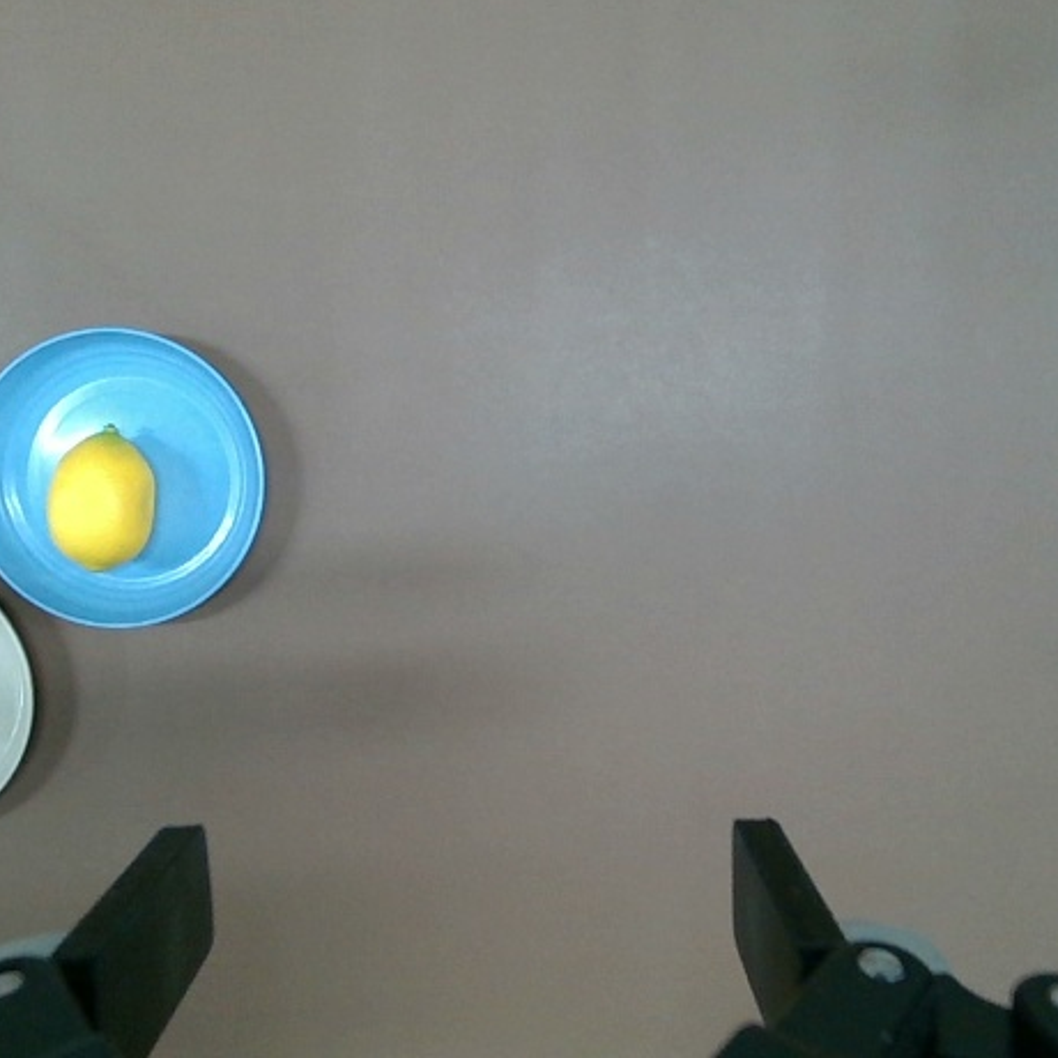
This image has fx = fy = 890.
**Can you estimate how long the lemon at (102, 504) is?**
87 millimetres.

**Estimate depth: the blue plate at (187, 415).**
599 millimetres.

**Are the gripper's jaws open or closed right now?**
The gripper's jaws are wide open.

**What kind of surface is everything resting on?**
A plain, smooth greyish-brown surface

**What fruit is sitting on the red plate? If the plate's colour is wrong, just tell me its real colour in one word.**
Blue

